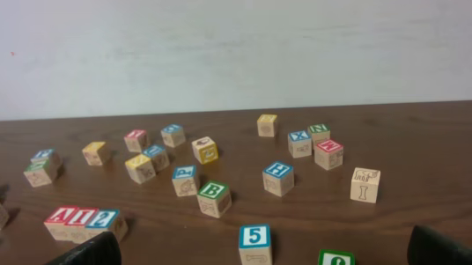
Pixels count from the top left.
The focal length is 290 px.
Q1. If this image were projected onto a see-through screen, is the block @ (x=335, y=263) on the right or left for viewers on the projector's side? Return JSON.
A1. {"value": "right"}

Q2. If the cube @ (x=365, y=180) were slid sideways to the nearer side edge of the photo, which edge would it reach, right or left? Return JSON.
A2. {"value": "right"}

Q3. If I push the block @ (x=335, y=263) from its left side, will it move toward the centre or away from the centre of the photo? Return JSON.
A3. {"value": "away from the centre"}

